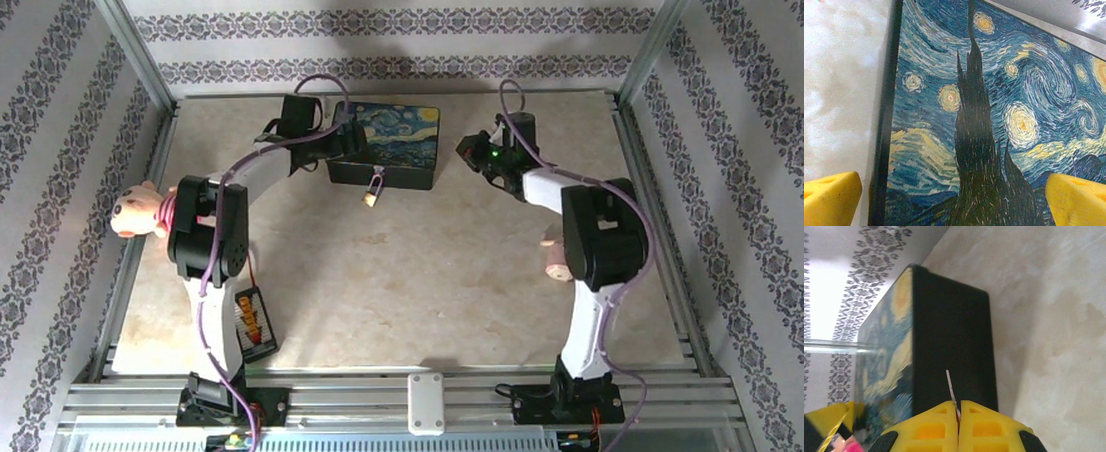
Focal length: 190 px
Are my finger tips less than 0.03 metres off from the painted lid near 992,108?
no
